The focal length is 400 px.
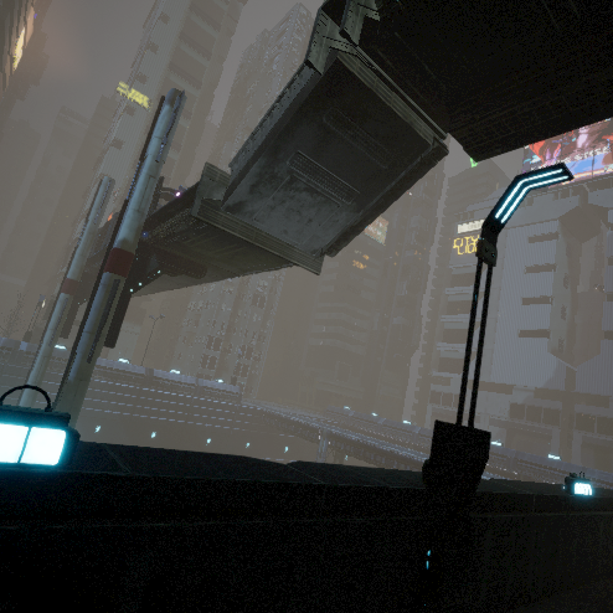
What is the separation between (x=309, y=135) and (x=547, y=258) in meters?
71.7

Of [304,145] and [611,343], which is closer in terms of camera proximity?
[304,145]

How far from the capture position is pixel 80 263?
2827cm

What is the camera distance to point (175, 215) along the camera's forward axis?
53.1 ft

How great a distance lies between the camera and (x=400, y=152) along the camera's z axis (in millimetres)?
12543

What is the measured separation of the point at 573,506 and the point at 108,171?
6697 cm

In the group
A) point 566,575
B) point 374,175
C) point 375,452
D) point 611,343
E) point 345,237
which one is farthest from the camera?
point 611,343

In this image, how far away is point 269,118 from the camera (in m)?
12.5

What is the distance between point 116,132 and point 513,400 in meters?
77.2

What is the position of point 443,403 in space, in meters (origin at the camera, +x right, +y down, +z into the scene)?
(26.62, 18.85, 76.62)

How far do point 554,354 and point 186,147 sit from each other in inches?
2817

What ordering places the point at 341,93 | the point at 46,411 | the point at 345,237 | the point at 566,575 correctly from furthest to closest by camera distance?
the point at 345,237, the point at 341,93, the point at 566,575, the point at 46,411

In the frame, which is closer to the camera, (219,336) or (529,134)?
(529,134)

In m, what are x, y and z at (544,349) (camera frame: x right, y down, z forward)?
(39.59, 7.08, 65.27)

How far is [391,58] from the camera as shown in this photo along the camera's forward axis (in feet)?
34.5

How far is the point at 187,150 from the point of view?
6765cm

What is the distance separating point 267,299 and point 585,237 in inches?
2444

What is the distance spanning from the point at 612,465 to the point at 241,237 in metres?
64.8

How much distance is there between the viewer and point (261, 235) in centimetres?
1435

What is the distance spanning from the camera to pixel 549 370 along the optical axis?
209 ft

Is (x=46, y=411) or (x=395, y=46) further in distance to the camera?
(x=395, y=46)

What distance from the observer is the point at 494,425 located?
67799mm

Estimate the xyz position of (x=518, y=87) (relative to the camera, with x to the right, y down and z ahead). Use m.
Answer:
(4.95, -5.14, 9.15)
